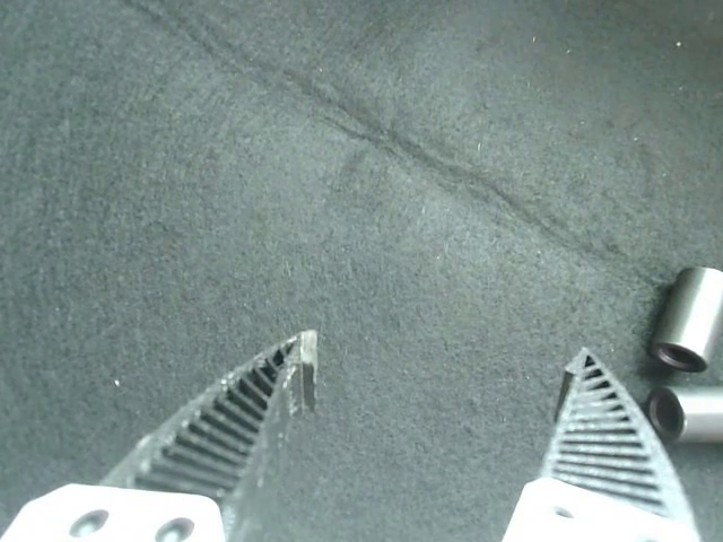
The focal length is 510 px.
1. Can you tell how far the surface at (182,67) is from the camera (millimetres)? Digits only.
197
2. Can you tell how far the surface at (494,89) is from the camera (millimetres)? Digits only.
215
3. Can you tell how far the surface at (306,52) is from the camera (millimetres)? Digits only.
207
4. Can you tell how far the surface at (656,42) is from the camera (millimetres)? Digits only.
239
